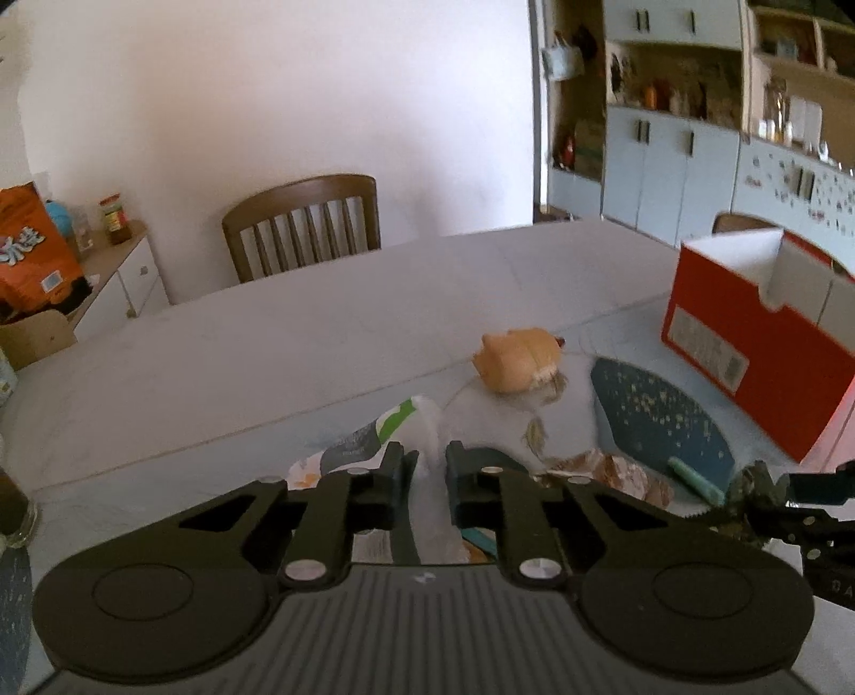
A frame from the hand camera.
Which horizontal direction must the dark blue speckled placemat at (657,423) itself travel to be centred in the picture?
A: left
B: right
A
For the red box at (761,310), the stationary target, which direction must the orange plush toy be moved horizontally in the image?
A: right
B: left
A
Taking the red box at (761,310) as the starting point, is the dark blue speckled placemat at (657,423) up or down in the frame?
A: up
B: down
B
